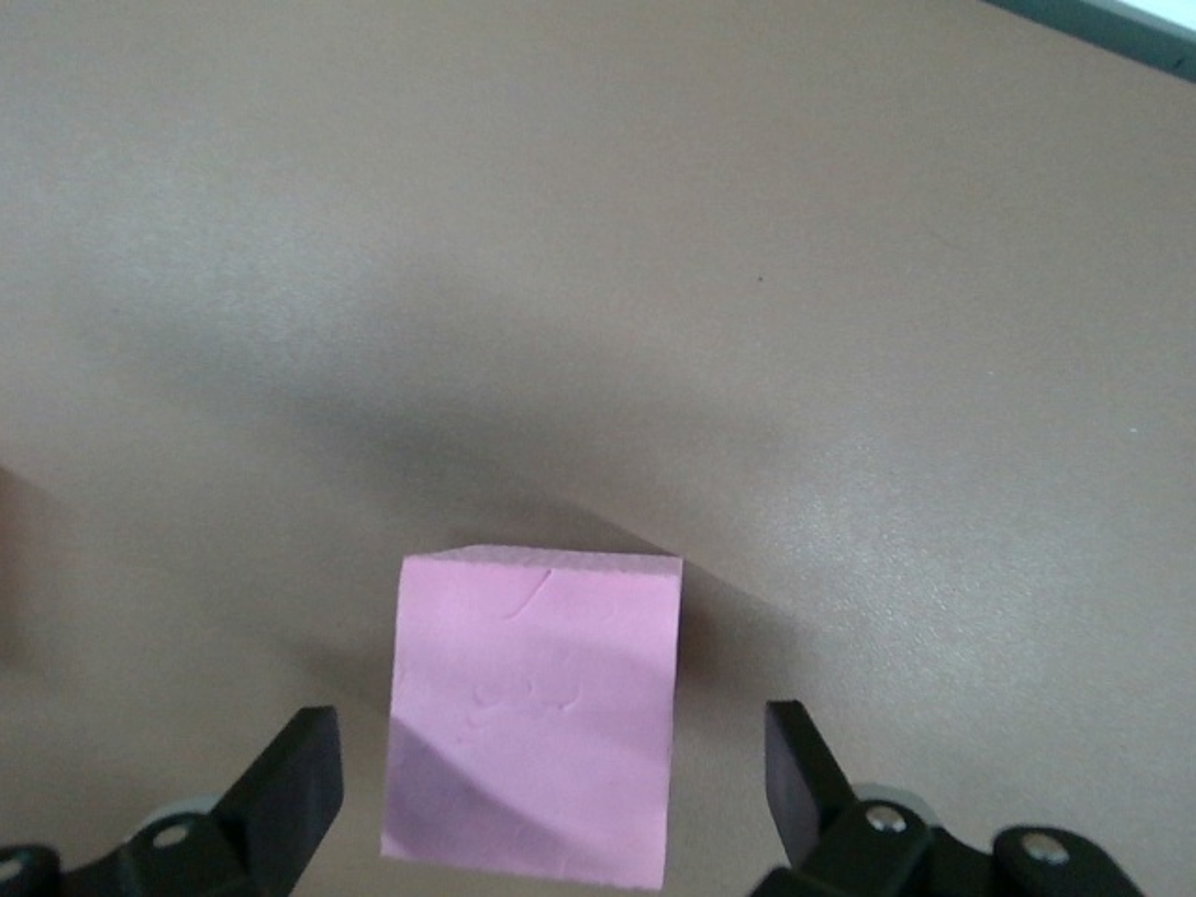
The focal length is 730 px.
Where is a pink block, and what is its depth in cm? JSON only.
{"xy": [529, 757], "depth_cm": 15.3}
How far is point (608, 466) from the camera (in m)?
0.210
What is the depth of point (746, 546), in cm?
20.5
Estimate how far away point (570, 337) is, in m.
0.214
